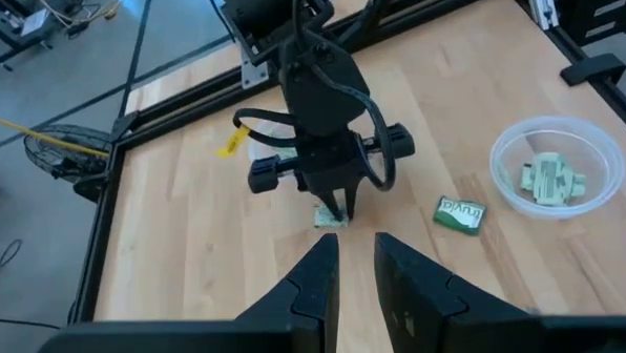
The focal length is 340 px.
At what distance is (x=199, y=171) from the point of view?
570mm

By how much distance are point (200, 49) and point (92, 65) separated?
50.76 inches

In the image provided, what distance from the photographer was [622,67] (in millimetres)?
385

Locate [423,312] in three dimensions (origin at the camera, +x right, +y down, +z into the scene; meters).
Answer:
(0.022, 0.027, 0.065)

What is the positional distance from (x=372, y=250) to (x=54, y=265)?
7.569 feet

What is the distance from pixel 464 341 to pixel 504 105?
0.44 metres

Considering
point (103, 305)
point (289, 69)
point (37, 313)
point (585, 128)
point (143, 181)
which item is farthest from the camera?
point (37, 313)

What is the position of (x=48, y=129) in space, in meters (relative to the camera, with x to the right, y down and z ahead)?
(-1.167, -0.206, 1.523)

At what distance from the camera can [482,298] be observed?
6.2 centimetres

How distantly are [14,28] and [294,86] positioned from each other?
5175 mm

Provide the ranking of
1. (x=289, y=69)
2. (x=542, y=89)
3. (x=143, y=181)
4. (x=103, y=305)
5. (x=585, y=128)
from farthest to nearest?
(x=143, y=181) > (x=103, y=305) > (x=542, y=89) > (x=585, y=128) > (x=289, y=69)

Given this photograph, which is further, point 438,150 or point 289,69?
point 438,150

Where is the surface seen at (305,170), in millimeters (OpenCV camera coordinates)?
(-7, -5, 322)

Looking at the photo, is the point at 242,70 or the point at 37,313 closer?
the point at 242,70

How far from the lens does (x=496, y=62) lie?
1.492 ft

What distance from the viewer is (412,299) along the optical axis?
0.07m

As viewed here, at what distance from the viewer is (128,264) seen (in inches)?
20.74

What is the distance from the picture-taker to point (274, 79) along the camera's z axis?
593mm

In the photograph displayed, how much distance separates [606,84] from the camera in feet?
1.25

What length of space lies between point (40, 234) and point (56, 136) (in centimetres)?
111.0

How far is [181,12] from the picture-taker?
3.16 metres

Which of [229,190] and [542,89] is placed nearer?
[542,89]

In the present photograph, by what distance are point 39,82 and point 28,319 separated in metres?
2.65
